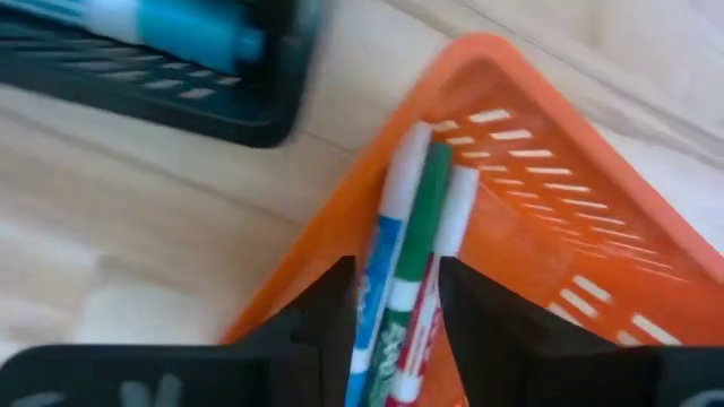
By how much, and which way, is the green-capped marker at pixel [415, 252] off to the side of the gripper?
Right: 0.2 inches

